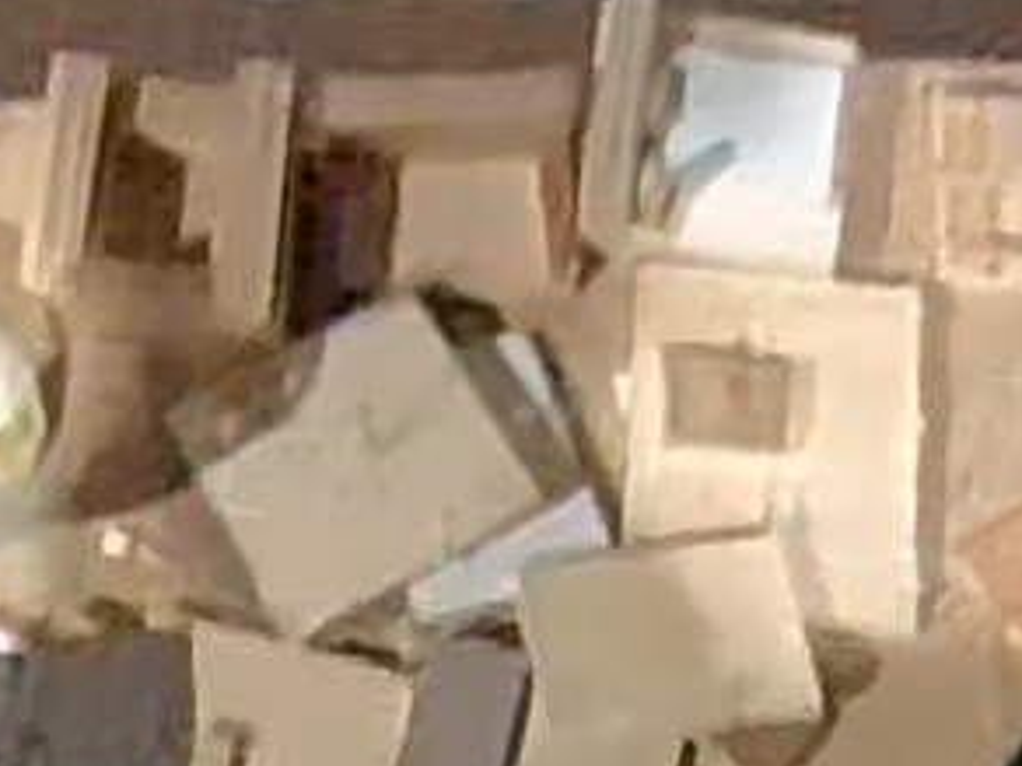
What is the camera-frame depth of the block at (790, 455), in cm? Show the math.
Edges: (823, 278), (823, 625)
True size across the view ≈ 10.8 cm
Size in pixels = 625 − 278 = 347 px
Focal length ≈ 2390 px
Distance from the camera = focal length × true size / size in pixels = 2390 × 10.8 / 347 = 74.4 cm
